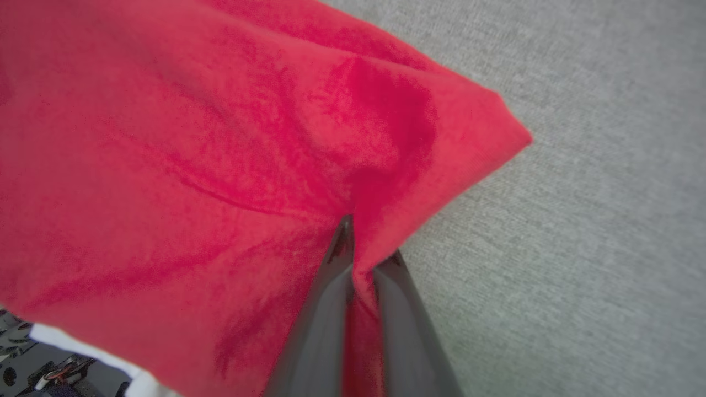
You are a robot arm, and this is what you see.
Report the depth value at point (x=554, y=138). About 9.4 centimetres
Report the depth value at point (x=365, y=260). About 7.9 centimetres
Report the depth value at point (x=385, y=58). About 9.6 centimetres
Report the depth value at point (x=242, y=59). About 9.7 centimetres
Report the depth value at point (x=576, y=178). About 9.3 centimetres
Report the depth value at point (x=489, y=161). About 8.1 centimetres
